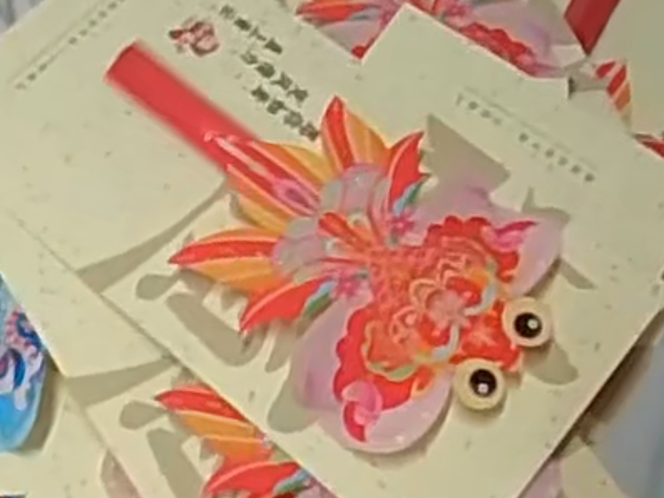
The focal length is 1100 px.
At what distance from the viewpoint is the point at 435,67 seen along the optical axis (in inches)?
21.36

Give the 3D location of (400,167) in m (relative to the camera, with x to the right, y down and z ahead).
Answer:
(0.031, -0.037, 0.506)

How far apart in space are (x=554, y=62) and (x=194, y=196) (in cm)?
21.1

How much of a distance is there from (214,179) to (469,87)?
13.3cm

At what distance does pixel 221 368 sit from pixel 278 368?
0.02 m

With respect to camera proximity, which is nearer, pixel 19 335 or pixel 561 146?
pixel 19 335

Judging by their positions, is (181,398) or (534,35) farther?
(534,35)

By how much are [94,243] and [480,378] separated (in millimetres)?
181

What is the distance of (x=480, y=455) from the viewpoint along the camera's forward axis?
1.547 feet

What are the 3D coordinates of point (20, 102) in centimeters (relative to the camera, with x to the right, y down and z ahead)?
(-15.1, -7.1, 52.1)

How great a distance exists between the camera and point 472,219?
510mm

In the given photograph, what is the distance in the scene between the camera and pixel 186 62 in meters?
0.54

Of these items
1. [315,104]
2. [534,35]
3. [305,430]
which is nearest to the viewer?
[305,430]

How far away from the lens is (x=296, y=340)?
0.47 m

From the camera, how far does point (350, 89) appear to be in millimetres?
537

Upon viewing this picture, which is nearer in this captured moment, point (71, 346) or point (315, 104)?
point (71, 346)

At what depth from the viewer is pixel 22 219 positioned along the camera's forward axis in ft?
1.64

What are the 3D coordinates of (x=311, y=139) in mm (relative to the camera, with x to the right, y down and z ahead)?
(-10, -53, 528)

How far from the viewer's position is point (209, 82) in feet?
1.75

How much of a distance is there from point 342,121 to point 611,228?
0.438 feet

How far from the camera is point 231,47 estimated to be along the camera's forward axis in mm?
542

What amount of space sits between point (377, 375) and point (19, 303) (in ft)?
0.54

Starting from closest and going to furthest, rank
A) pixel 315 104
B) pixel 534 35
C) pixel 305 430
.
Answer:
pixel 305 430, pixel 315 104, pixel 534 35
